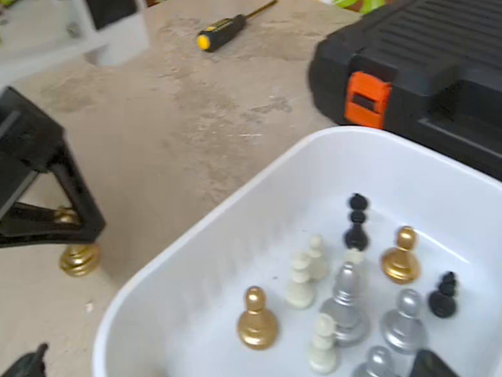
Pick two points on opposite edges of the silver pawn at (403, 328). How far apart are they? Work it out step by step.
Physical span ≈ 3.5 cm
Edges: (399, 293), (406, 354)
Span in the image = √((406 - 399)² + (354 - 293)²) = 61 px
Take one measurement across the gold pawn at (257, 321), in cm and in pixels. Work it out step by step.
Physical span ≈ 4.0 cm
Edges: (257, 286), (257, 350)
Span in the image = 350 - 286 = 64 px
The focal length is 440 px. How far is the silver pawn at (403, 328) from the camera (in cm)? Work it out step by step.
Distance = focal length · physical span / span in the image = 440 · 3.5 / 61 = 25.2 cm
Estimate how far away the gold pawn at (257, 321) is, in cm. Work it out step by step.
Distance = focal length · physical span / span in the image = 440 · 4.0 / 64 = 27.5 cm
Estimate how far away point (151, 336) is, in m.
0.252
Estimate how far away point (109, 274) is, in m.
0.328
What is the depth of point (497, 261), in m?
0.283
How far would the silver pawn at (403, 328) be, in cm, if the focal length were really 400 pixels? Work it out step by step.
Distance = focal length · physical span / span in the image = 400 · 3.5 / 61 = 23.0 cm
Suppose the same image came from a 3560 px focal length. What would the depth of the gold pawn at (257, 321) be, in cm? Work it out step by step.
Distance = focal length · physical span / span in the image = 3560 · 4.0 / 64 = 222.5 cm
